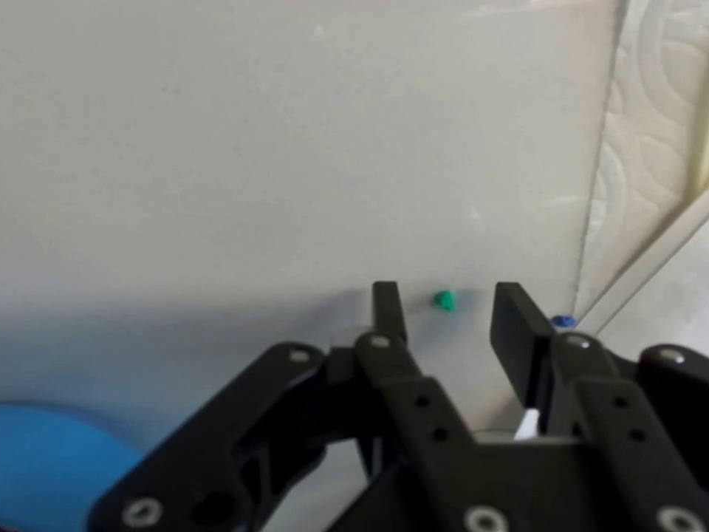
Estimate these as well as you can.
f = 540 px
farther from viewpoint the spot at <590, 422> vs the spot at <696, 248> ... the spot at <696, 248>
3D dist the spot at <66, 437> to the spot at <241, 108> ... 12.8 centimetres
the spot at <66, 437> behind the spot at <376, 319> (depth) ... 4.5 centimetres
distance from camera to the spot at <241, 108> ... 15.6 centimetres
camera-to-spot at <231, 367> distance ... 19.9 centimetres
depth at the spot at <334, 174> ... 16.6 centimetres
distance between the spot at <696, 248> and the spot at <334, 174> ... 11.8 centimetres
